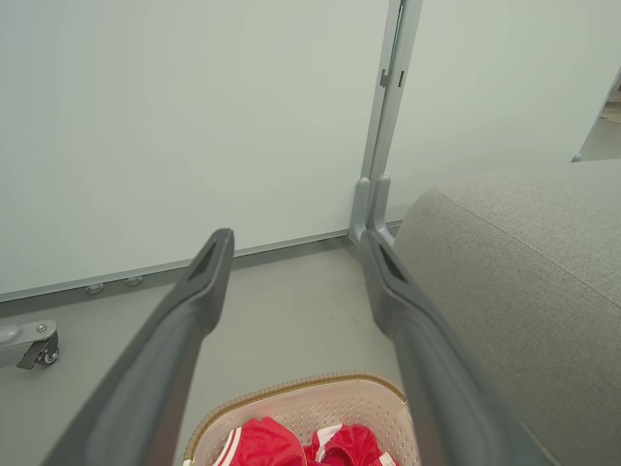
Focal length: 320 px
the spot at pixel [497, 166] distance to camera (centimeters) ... 105.6
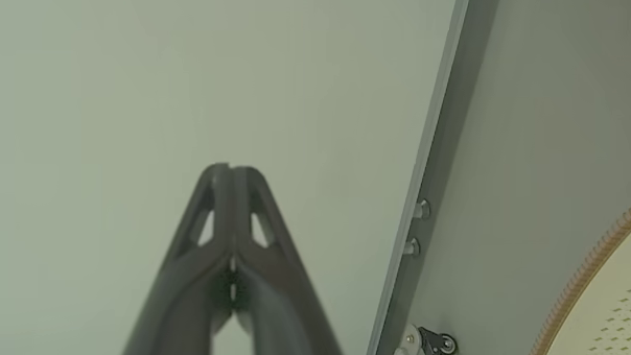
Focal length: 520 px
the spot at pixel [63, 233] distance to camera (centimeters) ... 80.8
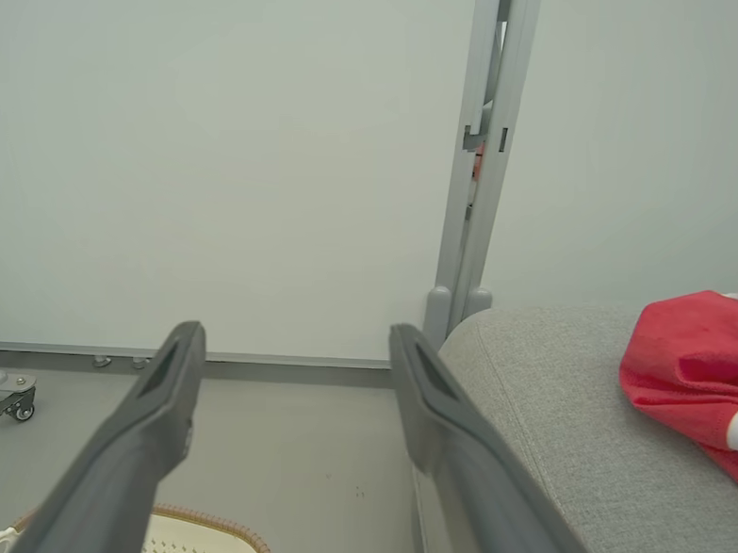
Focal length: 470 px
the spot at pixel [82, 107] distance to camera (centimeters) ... 66.5
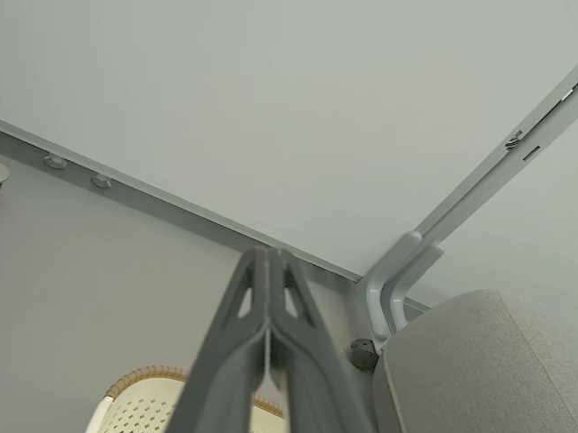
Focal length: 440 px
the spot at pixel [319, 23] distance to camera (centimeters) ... 65.4
